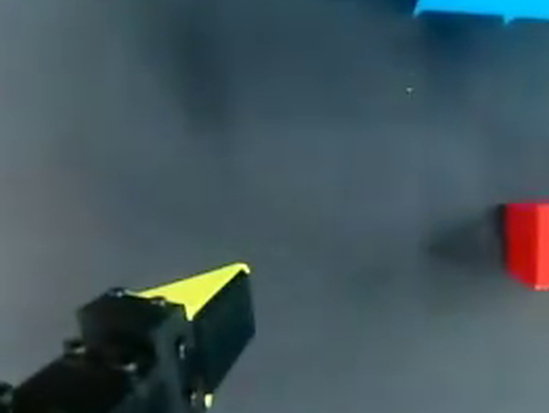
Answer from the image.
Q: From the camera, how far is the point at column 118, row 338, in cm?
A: 8.1 centimetres
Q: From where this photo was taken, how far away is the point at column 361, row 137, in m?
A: 0.158 metres
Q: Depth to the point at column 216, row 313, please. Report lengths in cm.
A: 10.0 centimetres
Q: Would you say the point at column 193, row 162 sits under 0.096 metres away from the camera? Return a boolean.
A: false
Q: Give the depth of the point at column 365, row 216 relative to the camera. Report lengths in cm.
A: 15.9 centimetres
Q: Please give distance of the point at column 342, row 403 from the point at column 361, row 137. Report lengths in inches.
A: 4.1 inches
